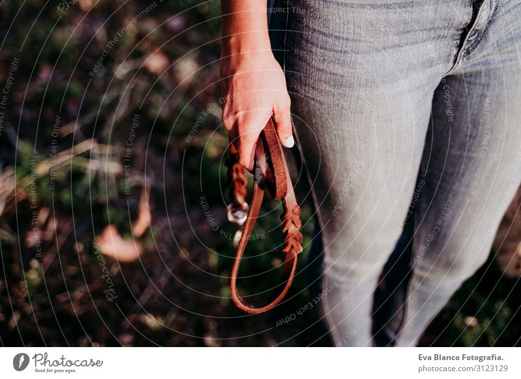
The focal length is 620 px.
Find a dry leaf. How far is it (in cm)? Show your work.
Pixel: (118, 245)
Edges: (98, 236), (139, 256)
Apparent size = √((139 - 98)² + (256 - 236)²) = 46 px
Physical size ≈ 8.2 cm
Depth = focal length × physical size / apparent size = 620 × 8.2 / 46 = 110.5 cm
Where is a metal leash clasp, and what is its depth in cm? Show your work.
Pixel: (238, 219)
Edges: (236, 247), (245, 201)
Apparent size = √((245 - 236)² + (247 - 201)²) = 47 px
Physical size ≈ 6.4 cm
Depth = focal length × physical size / apparent size = 620 × 6.4 / 47 = 84.4 cm
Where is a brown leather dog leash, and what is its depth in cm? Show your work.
Pixel: (276, 189)
Edges: (266, 310), (269, 118)
Apparent size = √((269 - 266)² + (310 - 118)²) = 192 px
Physical size ≈ 22.8 cm
Depth = focal length × physical size / apparent size = 620 × 22.8 / 192 = 73.6 cm
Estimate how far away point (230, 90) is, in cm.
69.9
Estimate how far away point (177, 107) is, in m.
1.24
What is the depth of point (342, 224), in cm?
81.9
